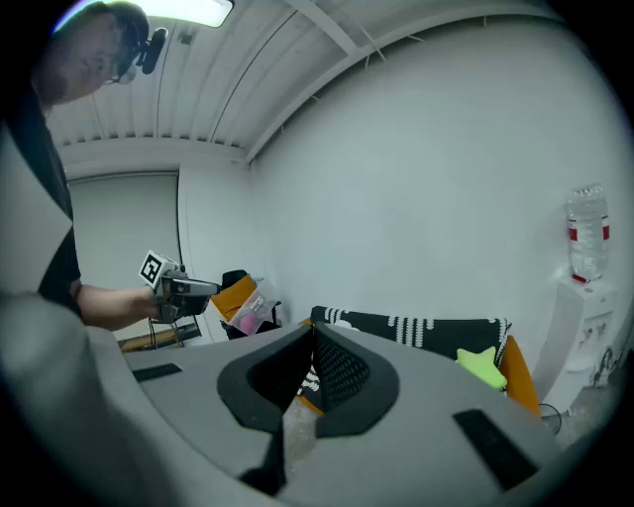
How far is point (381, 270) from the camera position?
100.9 centimetres

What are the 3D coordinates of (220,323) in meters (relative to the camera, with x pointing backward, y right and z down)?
(-1.492, -1.137, 0.855)

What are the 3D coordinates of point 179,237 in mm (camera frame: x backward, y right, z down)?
(-1302, -1502, -154)

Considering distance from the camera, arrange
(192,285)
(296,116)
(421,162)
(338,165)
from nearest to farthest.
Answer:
1. (192,285)
2. (421,162)
3. (338,165)
4. (296,116)

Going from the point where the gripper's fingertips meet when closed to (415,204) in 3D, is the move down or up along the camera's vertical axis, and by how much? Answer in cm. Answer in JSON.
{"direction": "up", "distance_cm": 34.0}

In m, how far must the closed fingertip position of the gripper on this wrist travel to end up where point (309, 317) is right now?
1.525

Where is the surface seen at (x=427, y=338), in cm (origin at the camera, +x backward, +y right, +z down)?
(-74.4, 70.5, 55.5)

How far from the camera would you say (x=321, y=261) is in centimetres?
137.9

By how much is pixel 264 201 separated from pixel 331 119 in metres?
1.293

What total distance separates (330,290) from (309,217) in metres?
0.717

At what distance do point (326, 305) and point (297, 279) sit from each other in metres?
0.441

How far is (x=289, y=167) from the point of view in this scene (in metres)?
1.508

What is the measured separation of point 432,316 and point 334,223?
0.998m

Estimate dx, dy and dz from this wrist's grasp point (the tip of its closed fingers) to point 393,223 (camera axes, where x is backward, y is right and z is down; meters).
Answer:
(-0.806, 0.514, -0.236)

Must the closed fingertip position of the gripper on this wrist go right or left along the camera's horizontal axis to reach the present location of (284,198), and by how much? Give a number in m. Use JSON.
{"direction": "left", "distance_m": 0.353}

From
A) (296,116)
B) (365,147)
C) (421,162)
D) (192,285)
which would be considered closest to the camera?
(192,285)

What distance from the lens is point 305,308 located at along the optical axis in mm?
1628

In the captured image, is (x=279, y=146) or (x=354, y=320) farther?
(x=279, y=146)

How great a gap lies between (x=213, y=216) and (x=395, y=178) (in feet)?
6.283

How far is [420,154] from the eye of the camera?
0.720 metres

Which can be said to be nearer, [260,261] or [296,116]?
[296,116]

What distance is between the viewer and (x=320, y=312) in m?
1.402

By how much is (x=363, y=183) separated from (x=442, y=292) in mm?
906

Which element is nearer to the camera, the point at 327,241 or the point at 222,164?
the point at 327,241

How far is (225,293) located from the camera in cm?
137.9

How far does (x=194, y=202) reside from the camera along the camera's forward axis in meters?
1.439

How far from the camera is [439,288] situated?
755mm
